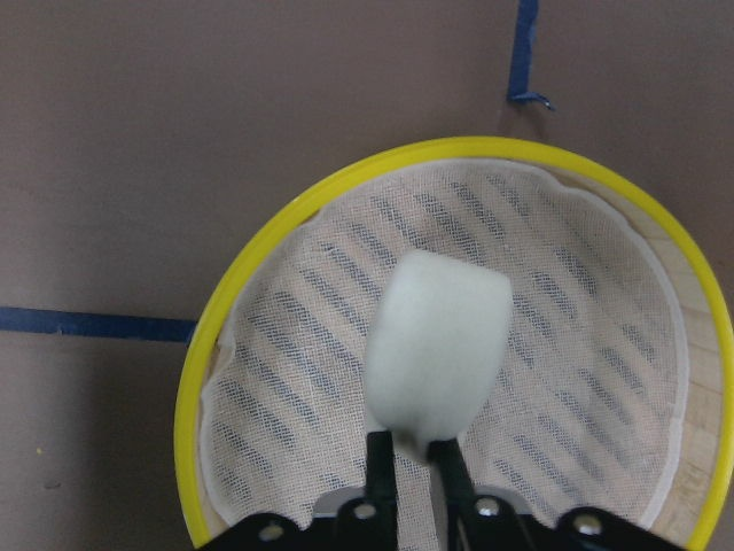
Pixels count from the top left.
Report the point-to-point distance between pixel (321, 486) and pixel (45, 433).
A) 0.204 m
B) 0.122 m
B
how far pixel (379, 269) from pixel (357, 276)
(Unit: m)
0.010 m
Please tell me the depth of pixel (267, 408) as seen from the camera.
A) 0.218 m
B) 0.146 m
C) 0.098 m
A
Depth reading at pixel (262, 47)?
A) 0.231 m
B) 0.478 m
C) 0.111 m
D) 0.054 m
A
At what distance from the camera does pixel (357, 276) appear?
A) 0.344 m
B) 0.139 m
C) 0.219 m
C
